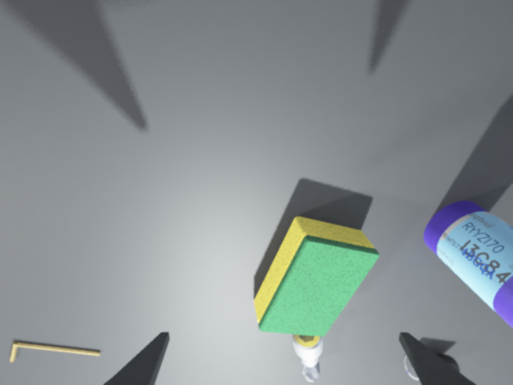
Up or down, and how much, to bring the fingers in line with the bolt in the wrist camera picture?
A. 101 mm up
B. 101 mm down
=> B
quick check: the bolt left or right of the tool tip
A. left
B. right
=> B
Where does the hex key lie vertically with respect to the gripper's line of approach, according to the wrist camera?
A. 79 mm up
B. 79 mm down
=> B
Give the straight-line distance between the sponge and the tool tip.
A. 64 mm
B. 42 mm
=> A
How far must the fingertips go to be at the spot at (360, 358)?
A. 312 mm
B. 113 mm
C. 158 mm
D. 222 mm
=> D
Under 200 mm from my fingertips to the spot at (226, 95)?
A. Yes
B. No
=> A
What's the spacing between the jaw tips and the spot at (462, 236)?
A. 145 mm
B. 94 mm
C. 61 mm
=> A
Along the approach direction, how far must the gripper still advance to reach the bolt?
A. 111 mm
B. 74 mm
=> B
